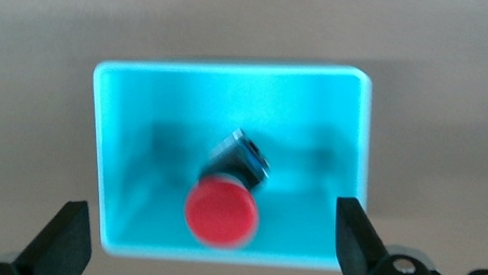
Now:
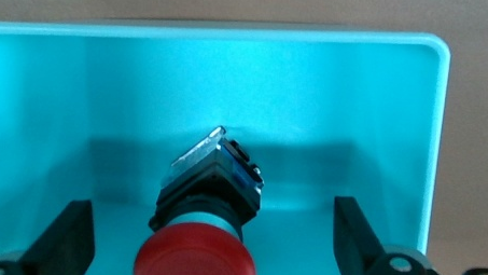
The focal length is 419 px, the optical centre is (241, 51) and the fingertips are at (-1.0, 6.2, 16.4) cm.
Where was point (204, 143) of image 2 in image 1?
[229, 139]
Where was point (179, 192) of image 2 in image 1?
[213, 169]
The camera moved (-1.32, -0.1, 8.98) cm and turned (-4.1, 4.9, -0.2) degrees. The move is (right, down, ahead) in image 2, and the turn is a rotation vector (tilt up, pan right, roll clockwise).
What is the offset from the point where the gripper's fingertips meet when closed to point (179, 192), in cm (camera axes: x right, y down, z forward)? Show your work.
In image 1: (213, 169)
Lens distortion: small
Without the rotation = (213, 169) rotated by (4.1, -4.9, 0.2) degrees = (177, 138)
Shift in y = 138 − 192 = -54 px
Pixels from centre = 138 − 51 = 87 px
Depth = (focal length × move down − pixels from centre × move ahead) / shift = (419 × (-0.1) − 87 × 8.98) / (-54) = (-41.9 − 781.26) / (-54) = -823.16 / (-54) = 15.2 cm
Right of the camera = (x − centre x) × depth / focal length = (179 − 241) × 15.2 / 419 = -2.2 cm
Down from the camera = (y − centre y) × depth / focal length = (192 − 51) × 15.2 / 419 = 5.1 cm
Offset = (right, down, depth) − fingertips = (-2.2, 5.1, 15.2) − (-1.0, 6.2, 16.4) = (-1.2, -1.1, -1.2) cm
Between the fingers? maybe
